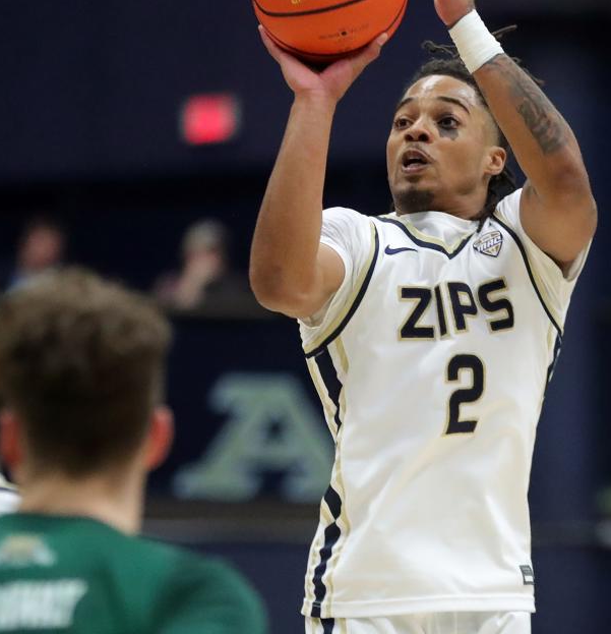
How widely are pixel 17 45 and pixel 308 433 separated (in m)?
9.77

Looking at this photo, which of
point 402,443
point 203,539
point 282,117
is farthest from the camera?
point 282,117

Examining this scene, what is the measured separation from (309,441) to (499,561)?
10989mm

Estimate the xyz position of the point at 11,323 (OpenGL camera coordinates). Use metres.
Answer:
(-0.42, -0.01, -5.19)

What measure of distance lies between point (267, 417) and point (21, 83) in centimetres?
939

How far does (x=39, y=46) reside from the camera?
2879 centimetres

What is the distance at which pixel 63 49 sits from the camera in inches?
1131

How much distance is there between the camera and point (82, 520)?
17.0 feet

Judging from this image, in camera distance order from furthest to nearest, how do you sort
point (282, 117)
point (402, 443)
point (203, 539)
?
point (282, 117) > point (203, 539) > point (402, 443)

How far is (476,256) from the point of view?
9.04m

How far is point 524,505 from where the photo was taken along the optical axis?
9.01 meters

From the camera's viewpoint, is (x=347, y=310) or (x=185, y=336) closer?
(x=347, y=310)

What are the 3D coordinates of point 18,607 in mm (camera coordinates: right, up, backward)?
(-389, -393, -4989)

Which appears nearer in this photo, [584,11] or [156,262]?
[584,11]

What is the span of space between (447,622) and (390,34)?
1557 mm

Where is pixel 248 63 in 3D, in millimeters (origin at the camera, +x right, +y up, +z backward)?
(-429, 1905, -27703)

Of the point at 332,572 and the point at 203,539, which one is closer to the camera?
the point at 332,572

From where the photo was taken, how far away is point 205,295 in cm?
2180

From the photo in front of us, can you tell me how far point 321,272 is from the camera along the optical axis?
8.63 m

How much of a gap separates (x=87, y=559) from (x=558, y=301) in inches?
165

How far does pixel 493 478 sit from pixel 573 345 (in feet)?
40.5

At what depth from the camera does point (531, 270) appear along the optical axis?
29.7ft

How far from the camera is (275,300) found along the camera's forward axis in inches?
336
